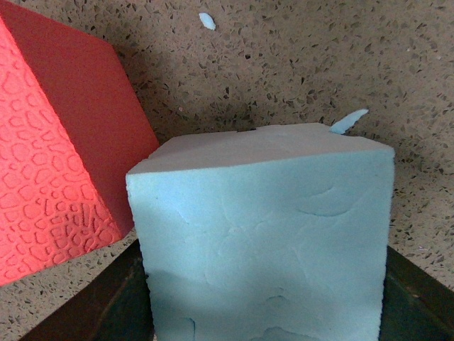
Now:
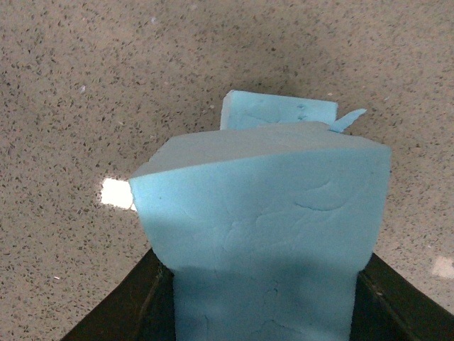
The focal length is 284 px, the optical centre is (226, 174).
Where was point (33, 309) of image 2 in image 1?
out of view
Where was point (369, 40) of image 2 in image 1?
out of view
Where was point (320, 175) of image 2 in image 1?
moved
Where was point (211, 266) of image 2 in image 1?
moved
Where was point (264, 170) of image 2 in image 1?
moved
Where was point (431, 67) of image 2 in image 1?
out of view
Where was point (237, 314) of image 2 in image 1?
moved
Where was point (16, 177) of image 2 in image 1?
hidden
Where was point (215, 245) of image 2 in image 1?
moved
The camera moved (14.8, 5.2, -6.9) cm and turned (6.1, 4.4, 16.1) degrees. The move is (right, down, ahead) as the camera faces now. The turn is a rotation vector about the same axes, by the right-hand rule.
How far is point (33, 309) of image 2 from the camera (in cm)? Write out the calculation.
In image 1: out of view, so can't triangulate
Depth by eye ≈ 21.1 cm
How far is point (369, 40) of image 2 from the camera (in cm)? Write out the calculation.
In image 1: out of view, so can't triangulate
Depth by eye ≈ 21.8 cm
